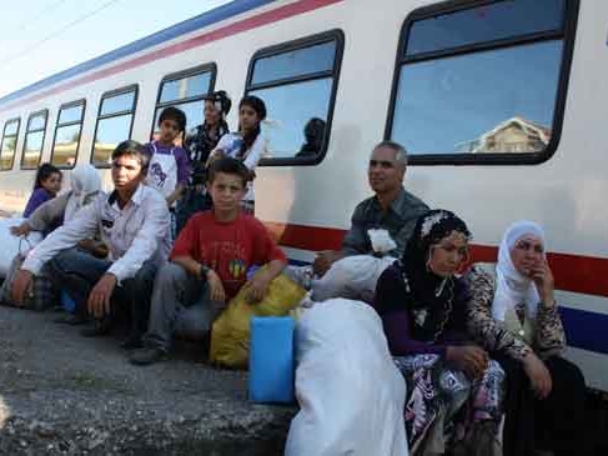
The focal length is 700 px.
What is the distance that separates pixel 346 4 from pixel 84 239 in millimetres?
2272

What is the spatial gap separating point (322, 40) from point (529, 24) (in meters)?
1.67

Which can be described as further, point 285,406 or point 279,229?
point 279,229

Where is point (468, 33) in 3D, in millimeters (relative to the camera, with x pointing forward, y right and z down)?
(3748, 886, -1047)

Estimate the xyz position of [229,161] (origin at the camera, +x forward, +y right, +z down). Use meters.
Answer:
(3.57, -0.38, -0.34)

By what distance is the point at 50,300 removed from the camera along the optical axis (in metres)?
5.03

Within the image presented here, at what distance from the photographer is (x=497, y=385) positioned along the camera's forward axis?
280 cm

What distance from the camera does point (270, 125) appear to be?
17.2 ft

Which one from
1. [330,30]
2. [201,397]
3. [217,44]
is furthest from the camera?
[217,44]

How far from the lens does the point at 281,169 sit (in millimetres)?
5047

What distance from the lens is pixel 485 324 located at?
3.03 m

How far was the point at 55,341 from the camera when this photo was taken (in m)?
3.78

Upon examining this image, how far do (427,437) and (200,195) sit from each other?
2942 mm

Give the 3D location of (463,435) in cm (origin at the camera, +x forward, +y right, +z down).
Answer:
(282, 65, 84)

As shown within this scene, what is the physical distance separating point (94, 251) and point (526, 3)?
2951 mm

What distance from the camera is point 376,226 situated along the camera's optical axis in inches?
151

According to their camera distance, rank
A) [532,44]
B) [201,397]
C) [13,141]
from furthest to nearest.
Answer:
[13,141], [532,44], [201,397]

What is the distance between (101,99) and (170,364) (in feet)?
18.9

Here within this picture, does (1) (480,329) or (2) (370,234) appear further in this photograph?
(2) (370,234)

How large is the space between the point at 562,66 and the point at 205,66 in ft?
12.0

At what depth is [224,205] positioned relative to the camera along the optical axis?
11.7 feet

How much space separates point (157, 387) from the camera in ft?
9.67

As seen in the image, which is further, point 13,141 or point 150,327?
point 13,141
